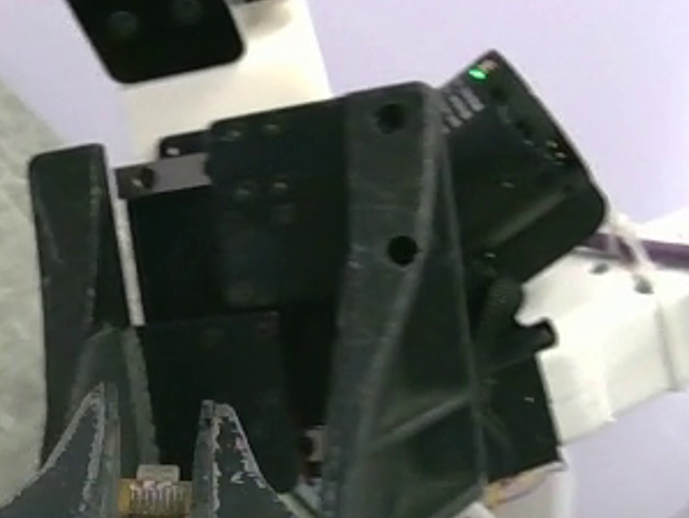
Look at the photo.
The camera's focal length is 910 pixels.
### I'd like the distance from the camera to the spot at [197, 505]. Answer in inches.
3.8 in.

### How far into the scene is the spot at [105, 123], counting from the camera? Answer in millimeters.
845 mm.

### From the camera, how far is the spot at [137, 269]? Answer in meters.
0.242 m.

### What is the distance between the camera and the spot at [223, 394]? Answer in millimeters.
229 mm.

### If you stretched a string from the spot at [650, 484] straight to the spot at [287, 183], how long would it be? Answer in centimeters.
65.0 cm.

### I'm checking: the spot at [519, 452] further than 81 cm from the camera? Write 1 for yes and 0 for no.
0

